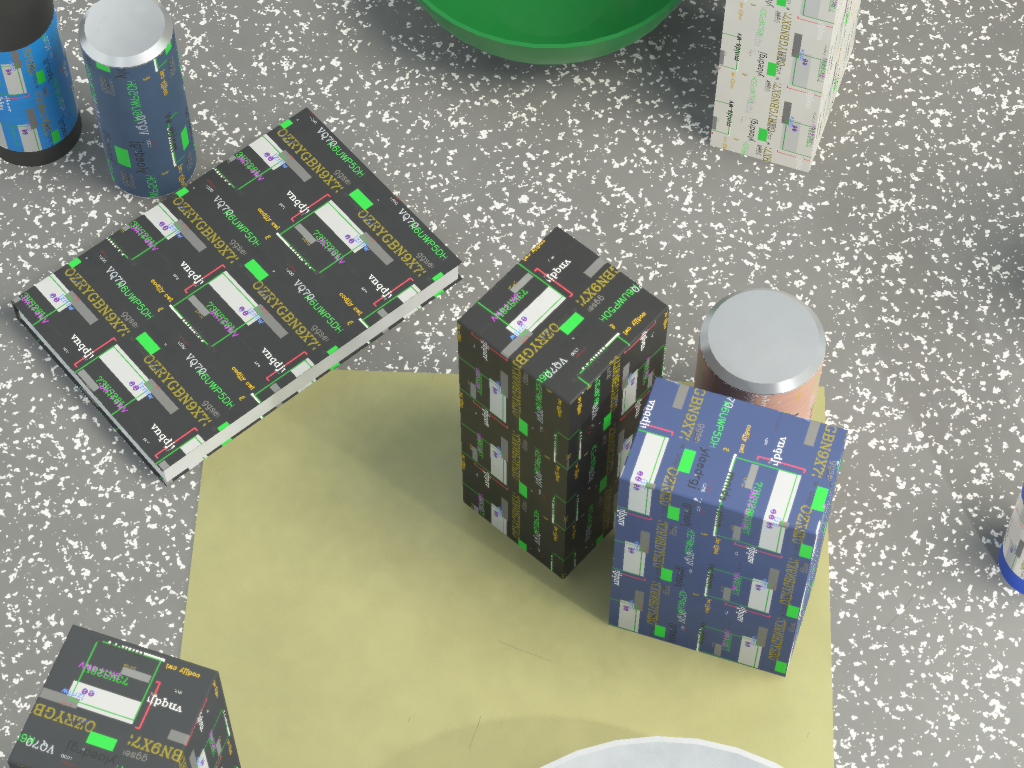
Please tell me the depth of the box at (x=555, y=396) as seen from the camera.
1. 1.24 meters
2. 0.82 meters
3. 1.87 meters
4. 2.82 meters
1
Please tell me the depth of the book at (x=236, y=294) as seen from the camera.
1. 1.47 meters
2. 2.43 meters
1
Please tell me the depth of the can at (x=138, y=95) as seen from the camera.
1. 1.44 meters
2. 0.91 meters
1
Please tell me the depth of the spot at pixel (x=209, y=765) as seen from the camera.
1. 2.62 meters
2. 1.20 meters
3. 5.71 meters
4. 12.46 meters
2
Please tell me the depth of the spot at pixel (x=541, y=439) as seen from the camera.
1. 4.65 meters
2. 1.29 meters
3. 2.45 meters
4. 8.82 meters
2
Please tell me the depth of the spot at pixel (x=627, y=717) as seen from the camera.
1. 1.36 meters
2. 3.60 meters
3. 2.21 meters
1
